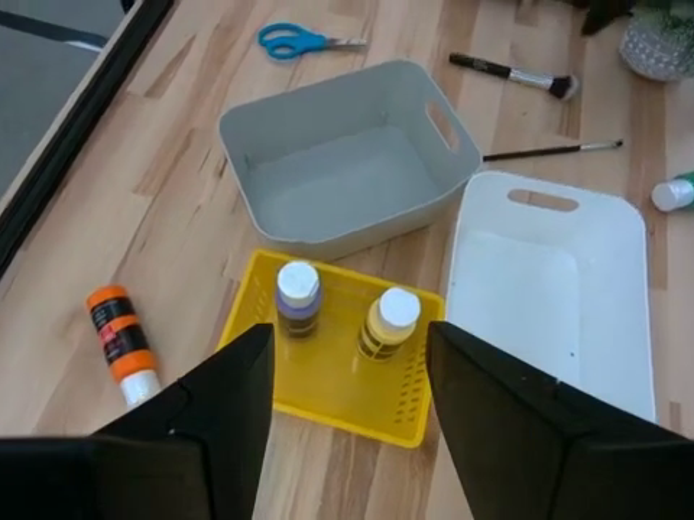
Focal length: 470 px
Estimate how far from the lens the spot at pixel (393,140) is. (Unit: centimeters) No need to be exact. ~49 cm
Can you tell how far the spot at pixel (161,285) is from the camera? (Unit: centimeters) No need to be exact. ~41 cm
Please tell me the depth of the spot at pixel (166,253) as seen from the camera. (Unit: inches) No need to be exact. ~17 in
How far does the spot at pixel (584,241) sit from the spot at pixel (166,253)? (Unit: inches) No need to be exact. ~15 in
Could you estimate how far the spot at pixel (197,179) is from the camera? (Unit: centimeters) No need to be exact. ~46 cm
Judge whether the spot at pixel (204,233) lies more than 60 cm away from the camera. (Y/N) N
